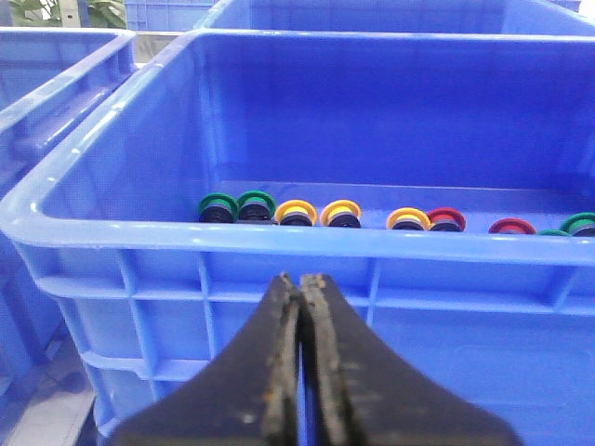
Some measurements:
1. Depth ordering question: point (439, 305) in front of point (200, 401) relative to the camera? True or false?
false
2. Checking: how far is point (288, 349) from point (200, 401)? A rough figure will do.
Between point (288, 349) and point (200, 401), the distance is 2 centimeters.
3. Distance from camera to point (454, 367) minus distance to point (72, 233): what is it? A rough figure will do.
How much farther point (454, 367) is than point (72, 233) from the camera: 4 centimeters.
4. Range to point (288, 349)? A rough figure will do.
Point (288, 349) is at a depth of 8 centimeters.
